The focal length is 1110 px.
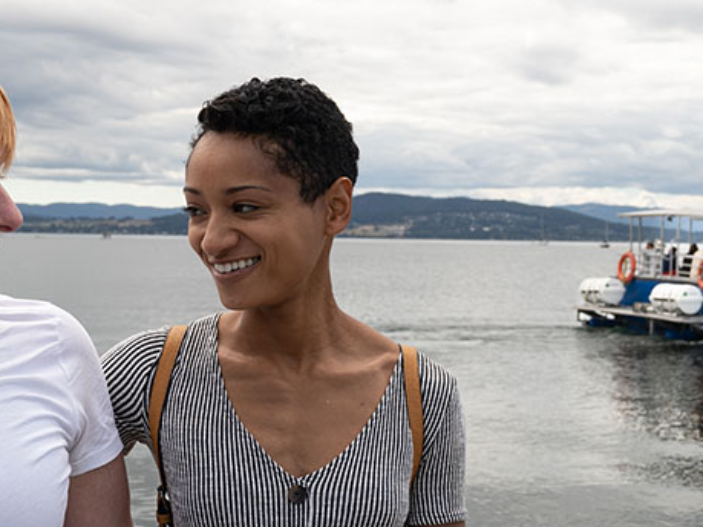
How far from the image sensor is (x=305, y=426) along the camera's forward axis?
6.64 ft

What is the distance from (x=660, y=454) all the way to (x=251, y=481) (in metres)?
15.9

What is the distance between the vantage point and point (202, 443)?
2003 mm

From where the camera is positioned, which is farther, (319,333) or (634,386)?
(634,386)

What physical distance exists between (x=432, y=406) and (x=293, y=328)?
299mm

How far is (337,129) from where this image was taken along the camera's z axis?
2015mm

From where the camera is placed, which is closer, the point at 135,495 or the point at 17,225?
the point at 17,225

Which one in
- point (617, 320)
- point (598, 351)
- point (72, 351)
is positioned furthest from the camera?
point (617, 320)

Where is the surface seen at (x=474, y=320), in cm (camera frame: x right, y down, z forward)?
(488, 229, 4369)

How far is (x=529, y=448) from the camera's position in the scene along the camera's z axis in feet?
56.9

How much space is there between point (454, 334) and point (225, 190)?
116 feet

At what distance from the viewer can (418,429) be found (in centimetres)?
206

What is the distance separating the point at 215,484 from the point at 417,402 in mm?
394

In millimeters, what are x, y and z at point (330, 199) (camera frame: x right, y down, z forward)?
(-38, -117, 2053)

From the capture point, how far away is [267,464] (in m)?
1.98

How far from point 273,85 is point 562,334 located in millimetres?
35123

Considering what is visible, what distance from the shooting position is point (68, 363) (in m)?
1.91

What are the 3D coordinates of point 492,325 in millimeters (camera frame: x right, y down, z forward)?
(5324, 2341, 41389)

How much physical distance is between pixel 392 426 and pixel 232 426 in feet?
0.96

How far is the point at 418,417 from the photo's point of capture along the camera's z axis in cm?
206

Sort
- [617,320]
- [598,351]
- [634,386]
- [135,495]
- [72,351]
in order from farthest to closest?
[617,320] > [598,351] > [634,386] > [135,495] > [72,351]

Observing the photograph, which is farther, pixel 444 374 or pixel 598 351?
pixel 598 351

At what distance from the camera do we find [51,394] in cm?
185
